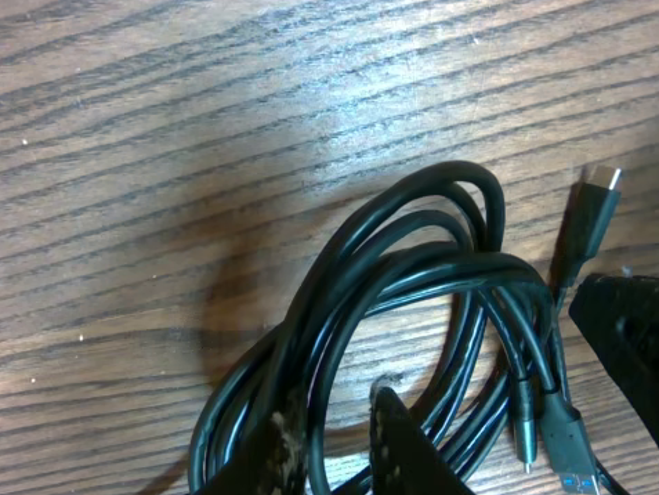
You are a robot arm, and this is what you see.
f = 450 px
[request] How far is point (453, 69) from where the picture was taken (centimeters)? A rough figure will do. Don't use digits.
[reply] Fourteen centimetres
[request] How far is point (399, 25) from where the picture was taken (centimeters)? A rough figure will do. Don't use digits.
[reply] Thirteen centimetres
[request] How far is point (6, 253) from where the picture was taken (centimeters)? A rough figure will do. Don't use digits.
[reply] Thirteen centimetres
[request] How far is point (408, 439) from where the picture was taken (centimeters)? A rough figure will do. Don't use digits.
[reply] Seven centimetres
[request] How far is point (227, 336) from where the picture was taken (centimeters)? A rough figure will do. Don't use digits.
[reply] Fourteen centimetres
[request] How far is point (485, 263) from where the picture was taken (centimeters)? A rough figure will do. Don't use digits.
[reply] Thirteen centimetres
